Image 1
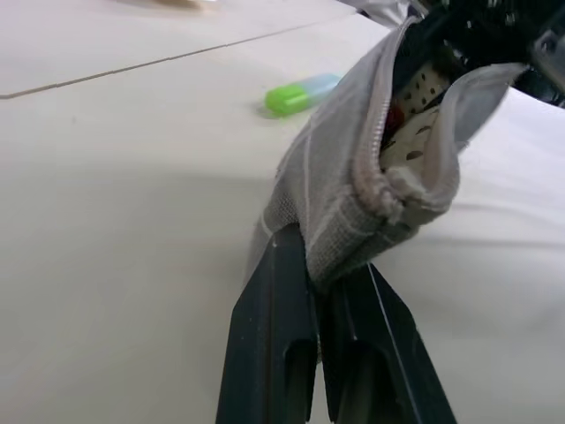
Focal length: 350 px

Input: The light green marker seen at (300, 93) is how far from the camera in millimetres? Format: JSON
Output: {"result_mm": 299}
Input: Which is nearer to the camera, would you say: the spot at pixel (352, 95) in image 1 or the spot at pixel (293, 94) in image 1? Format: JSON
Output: {"result": "spot at pixel (352, 95) in image 1"}
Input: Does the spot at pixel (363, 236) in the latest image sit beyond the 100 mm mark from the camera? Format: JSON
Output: {"result": false}
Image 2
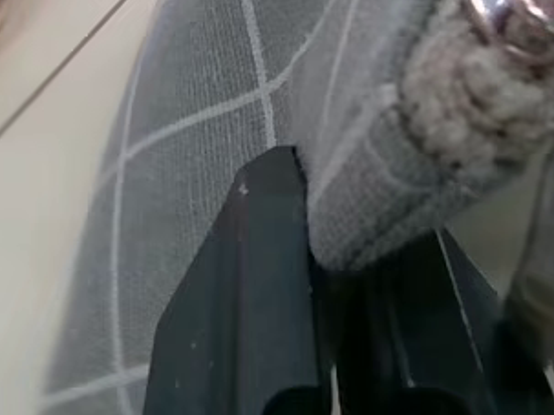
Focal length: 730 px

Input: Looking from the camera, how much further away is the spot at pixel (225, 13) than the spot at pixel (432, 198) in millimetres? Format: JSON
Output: {"result_mm": 64}
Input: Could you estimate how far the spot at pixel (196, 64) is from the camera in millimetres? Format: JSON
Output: {"result_mm": 127}
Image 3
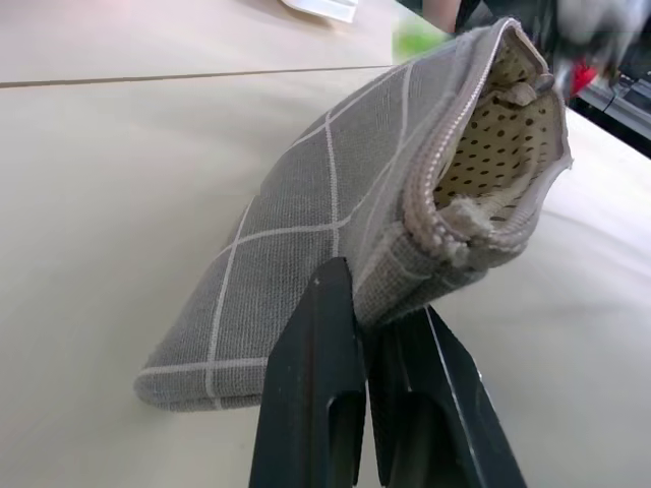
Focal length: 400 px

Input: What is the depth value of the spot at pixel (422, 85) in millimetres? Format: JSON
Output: {"result_mm": 115}
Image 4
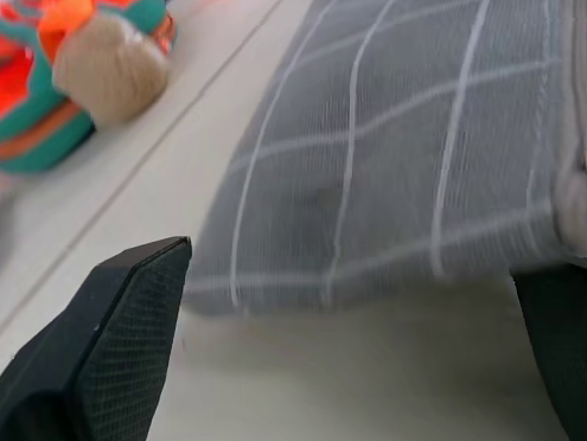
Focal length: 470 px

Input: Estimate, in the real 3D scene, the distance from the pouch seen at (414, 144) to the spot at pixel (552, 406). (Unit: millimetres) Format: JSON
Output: {"result_mm": 56}
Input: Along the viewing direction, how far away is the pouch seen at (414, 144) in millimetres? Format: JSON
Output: {"result_mm": 97}
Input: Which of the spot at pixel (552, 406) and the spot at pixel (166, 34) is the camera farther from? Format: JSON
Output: {"result": "spot at pixel (166, 34)"}
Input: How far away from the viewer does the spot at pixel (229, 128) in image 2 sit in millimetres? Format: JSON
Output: {"result_mm": 117}
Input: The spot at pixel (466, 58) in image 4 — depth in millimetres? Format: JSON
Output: {"result_mm": 102}
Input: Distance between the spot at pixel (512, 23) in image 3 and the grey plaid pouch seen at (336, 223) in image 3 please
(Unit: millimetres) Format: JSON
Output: {"result_mm": 76}
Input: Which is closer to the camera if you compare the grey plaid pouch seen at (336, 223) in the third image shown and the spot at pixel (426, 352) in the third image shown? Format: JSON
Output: {"result": "spot at pixel (426, 352) in the third image shown"}
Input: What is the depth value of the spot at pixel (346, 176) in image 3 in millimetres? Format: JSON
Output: {"result_mm": 122}
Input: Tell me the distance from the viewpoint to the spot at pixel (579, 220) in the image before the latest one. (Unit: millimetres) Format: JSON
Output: {"result_mm": 390}
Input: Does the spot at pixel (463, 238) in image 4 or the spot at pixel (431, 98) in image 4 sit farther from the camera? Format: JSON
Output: {"result": "spot at pixel (431, 98) in image 4"}
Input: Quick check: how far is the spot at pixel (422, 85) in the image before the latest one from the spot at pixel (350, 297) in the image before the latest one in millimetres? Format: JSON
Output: {"result_mm": 75}
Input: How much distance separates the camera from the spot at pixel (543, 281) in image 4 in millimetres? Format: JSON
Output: {"result_mm": 80}
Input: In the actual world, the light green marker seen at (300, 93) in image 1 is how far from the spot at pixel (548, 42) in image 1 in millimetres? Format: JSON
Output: {"result_mm": 197}
